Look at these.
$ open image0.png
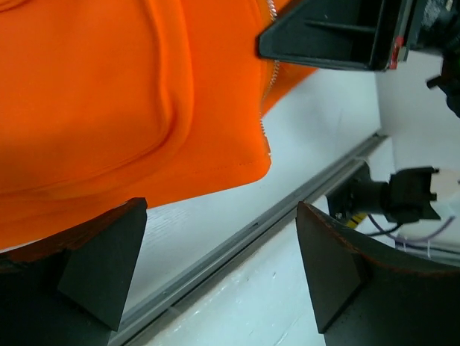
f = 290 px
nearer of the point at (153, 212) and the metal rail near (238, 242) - the point at (153, 212)
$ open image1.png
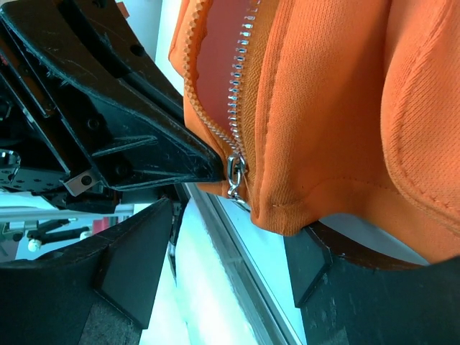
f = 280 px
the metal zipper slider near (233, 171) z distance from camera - 11.6 cm
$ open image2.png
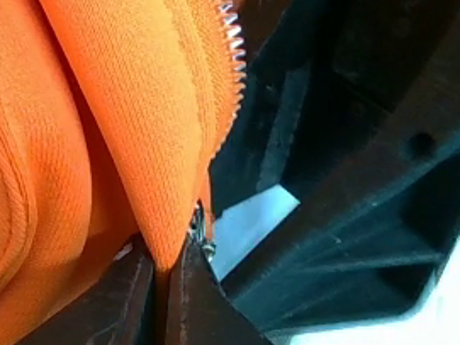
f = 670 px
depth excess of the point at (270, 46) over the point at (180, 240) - 5.9 cm
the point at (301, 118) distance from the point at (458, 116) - 6.4 cm
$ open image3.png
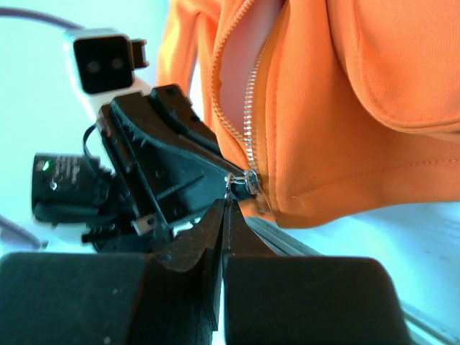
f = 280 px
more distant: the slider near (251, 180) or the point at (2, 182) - the point at (2, 182)
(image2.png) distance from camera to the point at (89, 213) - 13.2 cm
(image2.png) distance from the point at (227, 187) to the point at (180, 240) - 7.9 cm
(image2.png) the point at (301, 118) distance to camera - 21.5 cm
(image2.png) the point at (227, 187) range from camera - 20.7 cm
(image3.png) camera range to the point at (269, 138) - 12.5 cm
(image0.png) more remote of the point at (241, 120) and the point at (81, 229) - the point at (241, 120)
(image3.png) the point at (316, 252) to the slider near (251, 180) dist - 10.9 cm
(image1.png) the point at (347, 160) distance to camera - 10.5 cm
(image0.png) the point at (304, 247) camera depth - 13.0 cm
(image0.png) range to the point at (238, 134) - 19.2 cm
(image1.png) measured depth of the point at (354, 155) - 10.4 cm
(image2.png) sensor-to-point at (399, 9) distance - 18.3 cm
